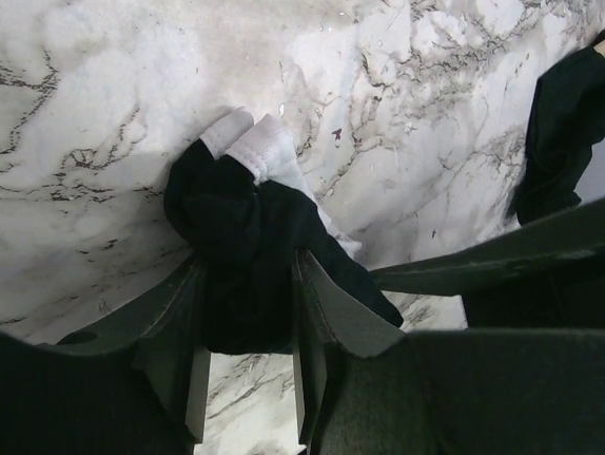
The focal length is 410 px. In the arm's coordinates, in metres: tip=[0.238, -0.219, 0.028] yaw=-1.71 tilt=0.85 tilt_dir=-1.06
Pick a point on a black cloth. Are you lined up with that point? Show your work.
Black cloth: pixel (248, 228)
Going straight down, the gripper lands at: (222, 241)
Offset right in the image ≈ -0.010 m (as if seen from straight overhead; perspective puts the point's pixel right of the landing spot)
Offset up in the image ≈ 0.020 m
Image right, in the arm's axes = (cos(yaw), sin(yaw)) = (cos(-1.71), sin(-1.71)) = (-0.139, -0.990)
Image up, in the arm's axes = (-sin(yaw), cos(yaw)) = (0.990, -0.139)
Move = offset right × image right + offset up × image up = -0.010 × (-0.139, -0.990) + 0.020 × (0.990, -0.139) = (0.021, 0.007) m
Target = tip + move = (0.238, -0.219) + (0.021, 0.007) = (0.259, -0.212) m
Distance to move = √(0.021² + 0.007²) = 0.022 m
Lined up (within 0.02 m)? 0.022 ≥ 0.02, so no
